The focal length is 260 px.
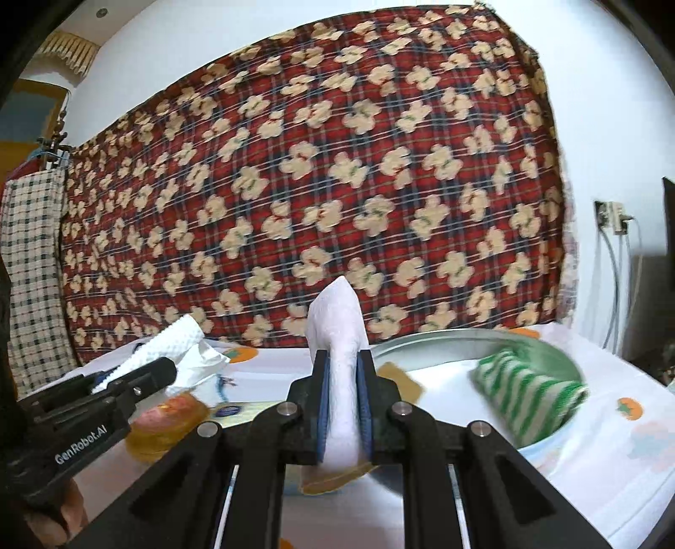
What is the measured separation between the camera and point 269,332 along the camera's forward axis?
0.538 meters

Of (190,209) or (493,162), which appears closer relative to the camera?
(493,162)

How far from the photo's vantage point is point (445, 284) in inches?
19.08

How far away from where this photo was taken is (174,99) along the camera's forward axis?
459 mm

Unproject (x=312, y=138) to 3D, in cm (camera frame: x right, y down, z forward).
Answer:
(-5.4, -29.4, 43.6)

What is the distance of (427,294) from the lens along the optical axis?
49.2 cm

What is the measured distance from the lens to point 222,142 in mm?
465

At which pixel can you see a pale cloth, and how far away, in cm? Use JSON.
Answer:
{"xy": [340, 338], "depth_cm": 11.8}

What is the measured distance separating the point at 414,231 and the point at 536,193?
310 millimetres

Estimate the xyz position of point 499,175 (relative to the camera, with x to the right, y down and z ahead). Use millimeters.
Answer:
(331, -241, 426)

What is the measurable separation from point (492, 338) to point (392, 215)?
0.277 meters

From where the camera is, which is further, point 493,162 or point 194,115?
point 194,115

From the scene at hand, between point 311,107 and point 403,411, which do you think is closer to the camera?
point 403,411

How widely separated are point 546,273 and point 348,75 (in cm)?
60.1

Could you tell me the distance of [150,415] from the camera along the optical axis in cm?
19.9

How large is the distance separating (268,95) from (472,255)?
1.847ft

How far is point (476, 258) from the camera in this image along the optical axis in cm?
46.7

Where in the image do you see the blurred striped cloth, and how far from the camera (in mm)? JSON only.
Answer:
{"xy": [527, 397], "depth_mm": 178}

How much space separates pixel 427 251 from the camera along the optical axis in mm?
467

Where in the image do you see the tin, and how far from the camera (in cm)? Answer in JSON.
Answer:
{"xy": [443, 338], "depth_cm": 37.4}
